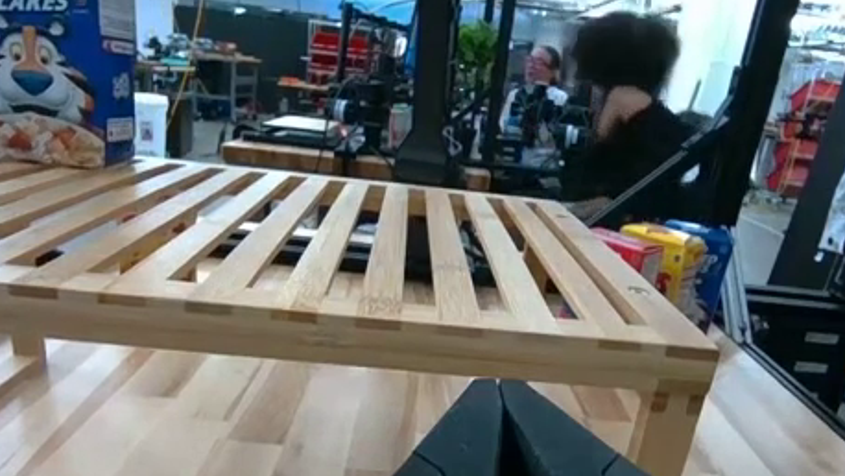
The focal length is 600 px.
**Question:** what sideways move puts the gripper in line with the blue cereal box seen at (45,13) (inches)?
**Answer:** Close to 9.1 inches left.

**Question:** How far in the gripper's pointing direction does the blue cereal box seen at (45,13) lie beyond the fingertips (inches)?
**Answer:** 10.2 inches forward.

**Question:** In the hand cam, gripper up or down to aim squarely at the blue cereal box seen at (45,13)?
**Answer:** Up in the wrist-cam view.

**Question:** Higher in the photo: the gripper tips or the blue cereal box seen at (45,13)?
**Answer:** The blue cereal box seen at (45,13) is higher in the photo.

